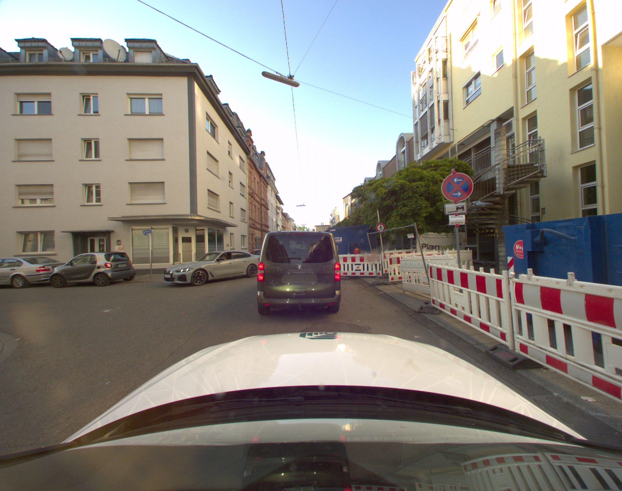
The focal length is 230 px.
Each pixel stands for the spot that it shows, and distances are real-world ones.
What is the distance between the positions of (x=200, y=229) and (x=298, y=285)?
17.8 metres

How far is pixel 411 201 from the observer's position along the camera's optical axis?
959cm

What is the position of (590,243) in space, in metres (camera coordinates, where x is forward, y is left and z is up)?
(3.07, -3.64, 0.01)

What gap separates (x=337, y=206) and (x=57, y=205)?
6687cm

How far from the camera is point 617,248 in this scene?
9.30ft

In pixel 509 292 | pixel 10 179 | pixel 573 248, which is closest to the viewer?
pixel 509 292

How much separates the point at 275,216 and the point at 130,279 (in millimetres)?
37483

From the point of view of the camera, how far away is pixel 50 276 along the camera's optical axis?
36.3ft

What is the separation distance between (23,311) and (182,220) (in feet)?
28.4

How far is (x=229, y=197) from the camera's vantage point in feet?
68.3

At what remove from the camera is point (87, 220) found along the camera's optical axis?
557 inches

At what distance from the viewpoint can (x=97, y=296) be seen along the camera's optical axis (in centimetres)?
798

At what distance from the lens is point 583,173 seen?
963 cm

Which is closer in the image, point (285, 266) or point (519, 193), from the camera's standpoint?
point (285, 266)

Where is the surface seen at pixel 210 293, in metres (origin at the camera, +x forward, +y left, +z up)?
(7.87, 3.55, -1.65)

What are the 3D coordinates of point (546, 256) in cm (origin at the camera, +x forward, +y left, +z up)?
(380, -377, -20)

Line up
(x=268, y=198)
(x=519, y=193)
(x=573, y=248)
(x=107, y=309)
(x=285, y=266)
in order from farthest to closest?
(x=268, y=198), (x=519, y=193), (x=107, y=309), (x=285, y=266), (x=573, y=248)

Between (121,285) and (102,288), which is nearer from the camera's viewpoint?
(102,288)

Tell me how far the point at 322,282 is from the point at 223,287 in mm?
5474

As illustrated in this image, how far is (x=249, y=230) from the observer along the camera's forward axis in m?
27.0

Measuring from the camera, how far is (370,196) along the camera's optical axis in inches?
440

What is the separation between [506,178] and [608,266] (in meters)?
7.61

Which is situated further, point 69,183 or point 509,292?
point 69,183
